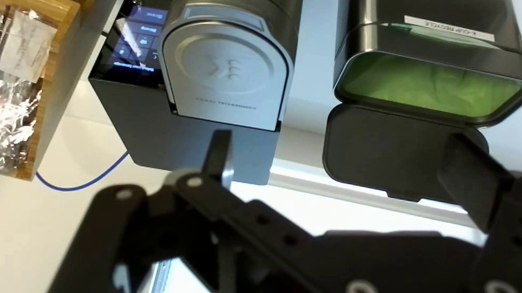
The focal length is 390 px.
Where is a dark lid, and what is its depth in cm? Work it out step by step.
Pixel: (384, 146)
Edges: (395, 197), (411, 117)
Apparent span = sqrt((411 - 395)^2 + (197 - 117)^2) = 82 px
True span: about 11.5 cm
Distance = focal length * true span / apparent span = 390 * 11.5 / 82 = 54.7 cm
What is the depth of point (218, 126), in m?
0.44
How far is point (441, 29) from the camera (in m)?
0.50
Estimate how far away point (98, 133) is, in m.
1.07
